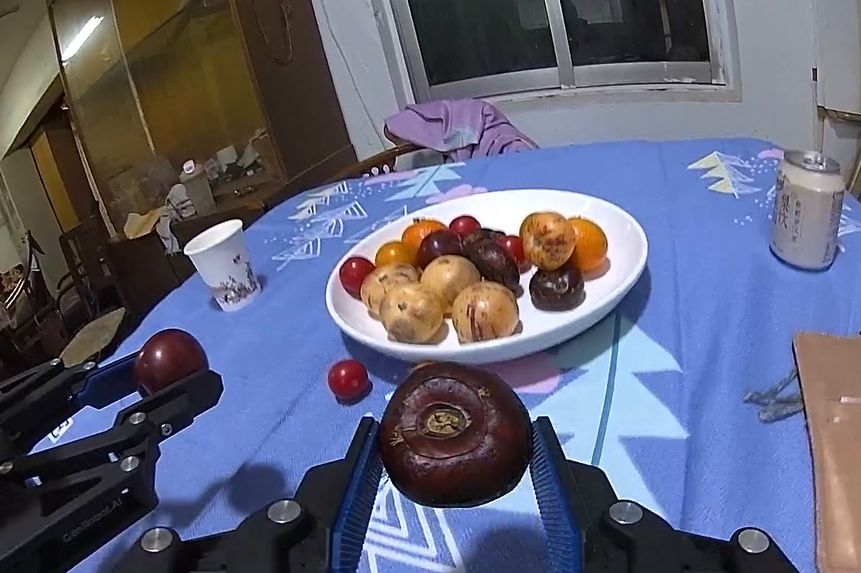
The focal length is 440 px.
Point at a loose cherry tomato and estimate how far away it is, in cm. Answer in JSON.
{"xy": [349, 379], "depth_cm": 27.8}
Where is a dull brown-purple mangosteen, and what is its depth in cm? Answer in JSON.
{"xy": [454, 433], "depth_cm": 11.0}
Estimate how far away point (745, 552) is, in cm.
6.0
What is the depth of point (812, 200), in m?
0.251
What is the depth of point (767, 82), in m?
0.998
